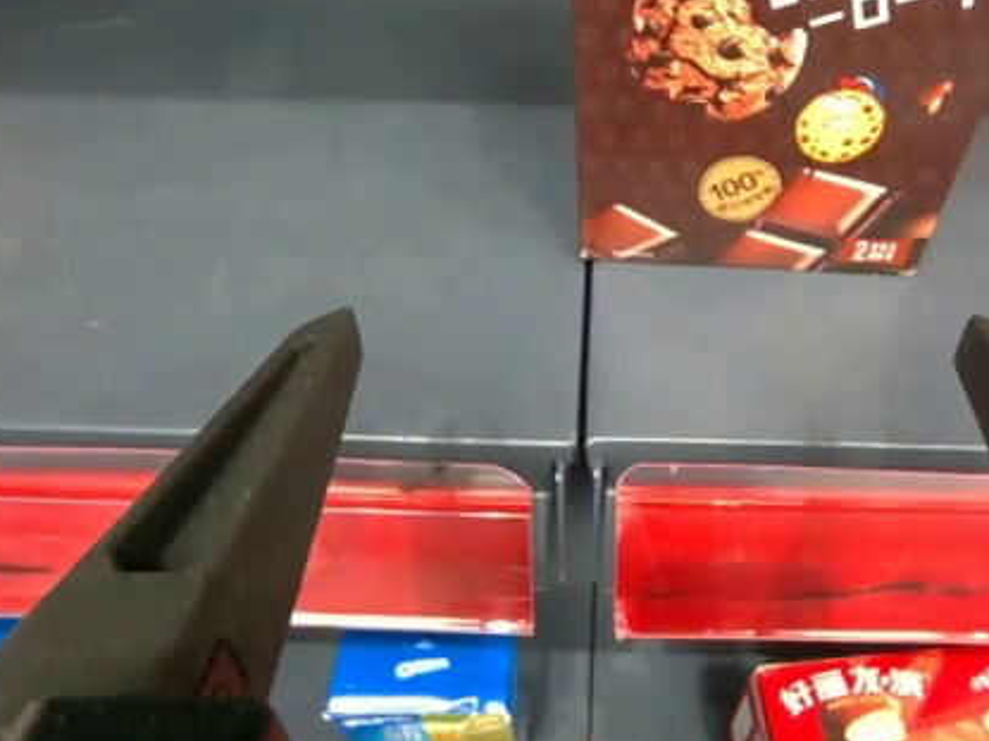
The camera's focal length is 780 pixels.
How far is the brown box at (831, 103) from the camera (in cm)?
17.8
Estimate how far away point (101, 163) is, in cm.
24.2
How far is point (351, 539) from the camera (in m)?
0.180
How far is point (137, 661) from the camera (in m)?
0.065
